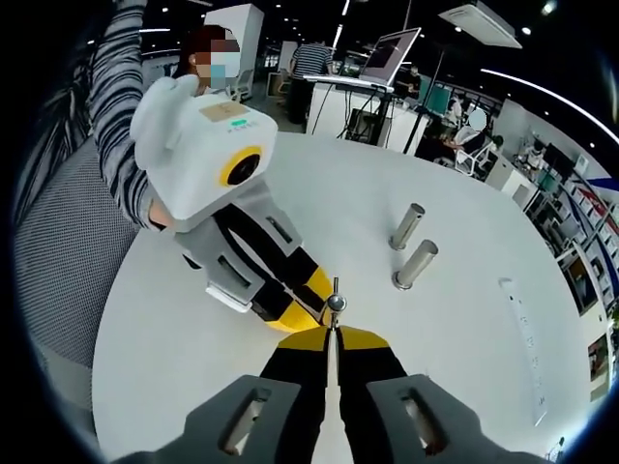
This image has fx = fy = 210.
camera to the surface at (257, 163) longer than camera to the surface at (290, 351)?
=> yes
Checking: how far is the surface at (385, 291) from the surface at (432, 331) in mm?
=> My estimate is 73 mm.
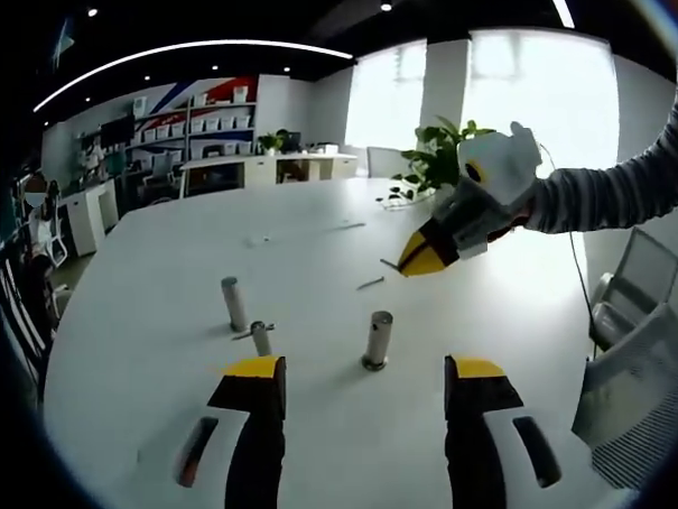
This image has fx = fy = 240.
camera to the surface at (189, 423) longer than camera to the surface at (518, 93)?
=> no
Checking: how far is the surface at (189, 423) from the surface at (518, 93) in mm?
=> My estimate is 2963 mm.
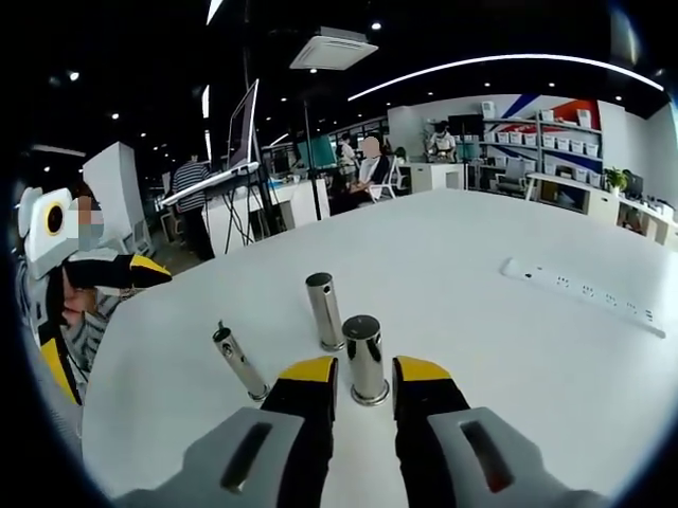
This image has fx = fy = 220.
camera to the surface at (394, 306) longer than camera to the surface at (233, 341)?
=> yes
Checking: how far is the surface at (341, 387) from the surface at (368, 450) in mm?
=> My estimate is 53 mm.
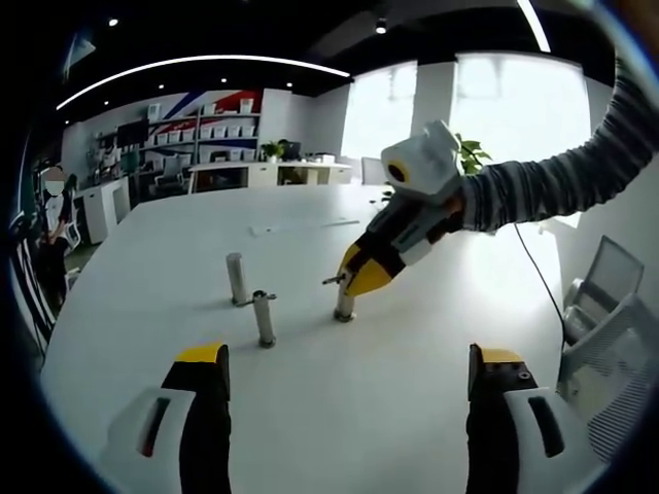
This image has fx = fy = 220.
camera to the surface at (347, 71) longer than camera to the surface at (461, 280)?
=> yes
Checking: how far is the surface at (264, 164) from the surface at (347, 71) in mm?
=> My estimate is 3010 mm.
